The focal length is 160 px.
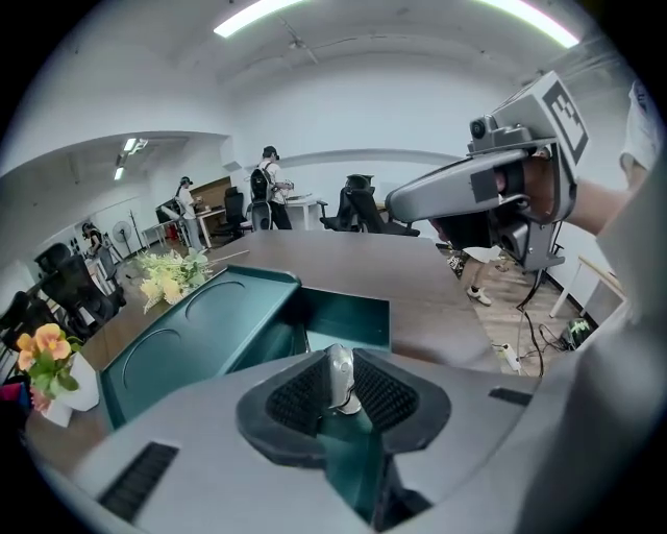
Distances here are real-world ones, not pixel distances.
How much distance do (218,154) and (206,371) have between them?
392.0cm

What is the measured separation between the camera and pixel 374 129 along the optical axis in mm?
1689

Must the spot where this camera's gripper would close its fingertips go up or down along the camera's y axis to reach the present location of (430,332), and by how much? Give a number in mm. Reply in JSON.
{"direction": "down", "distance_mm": 37}

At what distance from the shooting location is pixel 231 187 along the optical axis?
245.8 centimetres

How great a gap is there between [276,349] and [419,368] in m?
0.163

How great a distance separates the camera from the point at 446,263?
1.218 feet

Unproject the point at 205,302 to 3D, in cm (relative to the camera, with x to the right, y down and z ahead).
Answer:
(-16.3, 4.2, 16.2)

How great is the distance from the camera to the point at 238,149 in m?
2.111

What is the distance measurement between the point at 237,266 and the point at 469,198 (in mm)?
283

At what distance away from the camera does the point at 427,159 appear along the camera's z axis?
69.29 inches

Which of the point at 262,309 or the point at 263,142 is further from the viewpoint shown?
the point at 263,142

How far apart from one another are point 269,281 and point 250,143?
3.178 m

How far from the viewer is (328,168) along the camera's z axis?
2186 mm

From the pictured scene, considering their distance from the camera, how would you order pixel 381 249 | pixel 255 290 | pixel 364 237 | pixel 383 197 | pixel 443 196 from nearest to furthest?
pixel 443 196 → pixel 255 290 → pixel 381 249 → pixel 364 237 → pixel 383 197

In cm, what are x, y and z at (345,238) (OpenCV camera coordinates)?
(3.5, -11.5, 57.5)

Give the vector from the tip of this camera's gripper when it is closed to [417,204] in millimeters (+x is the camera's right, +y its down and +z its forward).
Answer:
(48, -98, -13)

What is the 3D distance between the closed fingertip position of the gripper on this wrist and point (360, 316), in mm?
89

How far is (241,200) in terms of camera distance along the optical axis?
8.402ft

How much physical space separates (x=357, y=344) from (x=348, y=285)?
137mm

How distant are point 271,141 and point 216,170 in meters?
1.492

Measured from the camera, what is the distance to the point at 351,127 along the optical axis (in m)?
1.737

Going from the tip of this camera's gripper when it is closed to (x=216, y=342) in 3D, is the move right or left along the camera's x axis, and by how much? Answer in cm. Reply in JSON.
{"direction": "left", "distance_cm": 12.0}

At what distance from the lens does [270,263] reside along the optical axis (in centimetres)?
41.3

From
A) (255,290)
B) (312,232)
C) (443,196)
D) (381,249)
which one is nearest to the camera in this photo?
(443,196)

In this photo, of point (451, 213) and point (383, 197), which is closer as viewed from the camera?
point (451, 213)

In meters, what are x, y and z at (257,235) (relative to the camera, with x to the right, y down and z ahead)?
(-0.364, -0.160, 0.681)

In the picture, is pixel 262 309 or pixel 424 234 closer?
pixel 262 309
